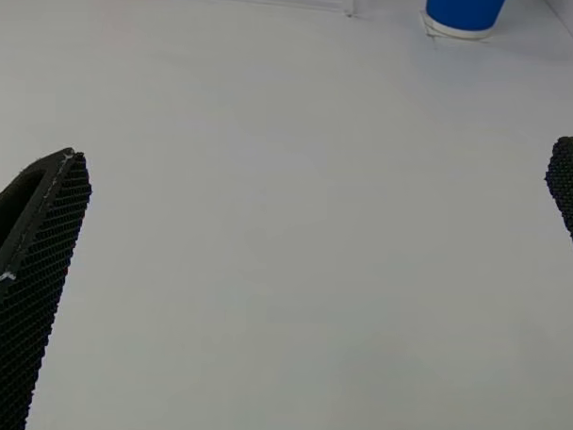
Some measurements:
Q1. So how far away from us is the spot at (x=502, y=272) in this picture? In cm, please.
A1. 30.3 centimetres

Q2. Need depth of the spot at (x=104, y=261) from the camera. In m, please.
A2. 0.278 metres

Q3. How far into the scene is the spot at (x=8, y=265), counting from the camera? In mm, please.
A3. 91 millimetres

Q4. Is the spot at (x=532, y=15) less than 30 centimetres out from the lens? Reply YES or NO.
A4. NO

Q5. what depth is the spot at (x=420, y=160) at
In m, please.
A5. 0.366 metres

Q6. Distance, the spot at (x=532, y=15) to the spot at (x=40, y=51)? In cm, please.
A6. 42.8 centimetres

